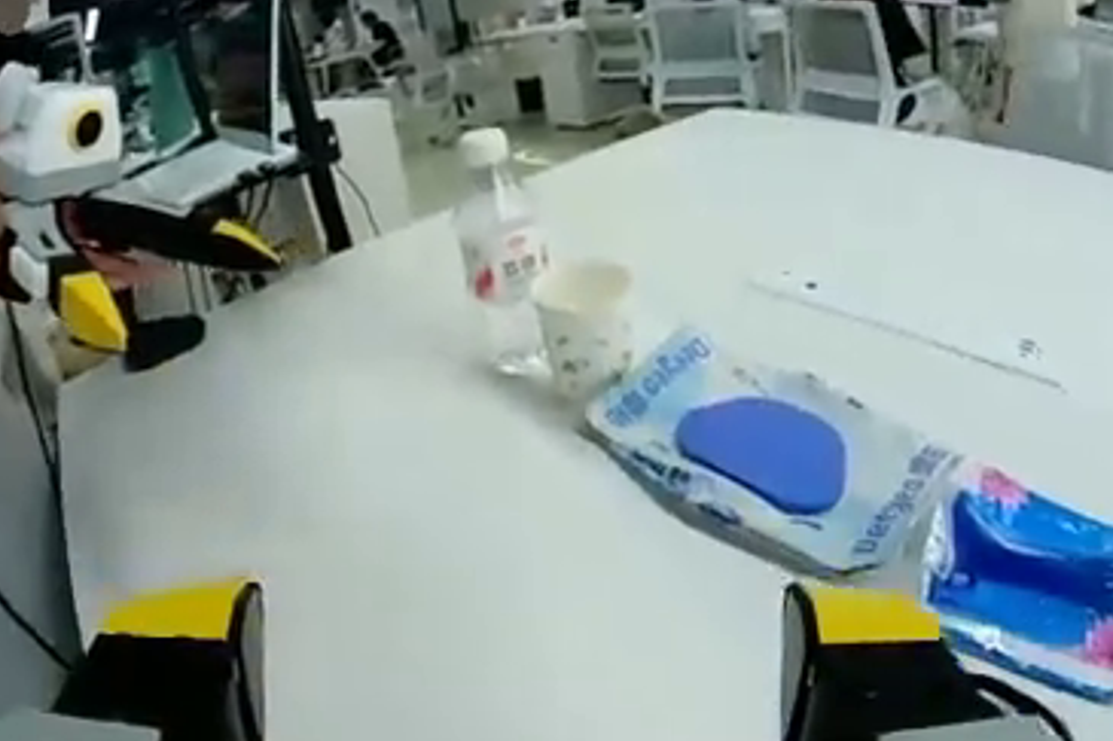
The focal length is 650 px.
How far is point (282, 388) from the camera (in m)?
0.520
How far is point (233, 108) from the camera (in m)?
0.808
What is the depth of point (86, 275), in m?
0.264
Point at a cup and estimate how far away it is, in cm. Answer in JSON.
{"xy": [580, 312], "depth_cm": 38.4}
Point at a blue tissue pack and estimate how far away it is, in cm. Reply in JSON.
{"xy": [763, 455], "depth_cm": 33.5}
